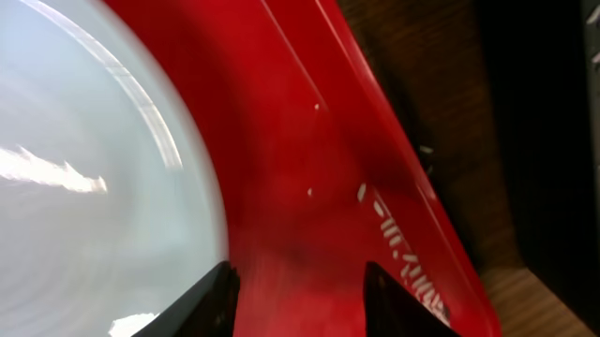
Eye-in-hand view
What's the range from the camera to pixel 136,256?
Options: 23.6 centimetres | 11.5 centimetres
11.5 centimetres
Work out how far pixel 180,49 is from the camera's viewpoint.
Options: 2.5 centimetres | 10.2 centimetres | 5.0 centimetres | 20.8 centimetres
10.2 centimetres
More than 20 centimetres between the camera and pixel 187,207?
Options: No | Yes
No
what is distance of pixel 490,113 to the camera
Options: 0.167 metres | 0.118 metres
0.118 metres
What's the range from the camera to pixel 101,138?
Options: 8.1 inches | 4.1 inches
4.1 inches
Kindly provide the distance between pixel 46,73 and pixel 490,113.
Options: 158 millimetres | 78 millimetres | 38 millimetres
158 millimetres
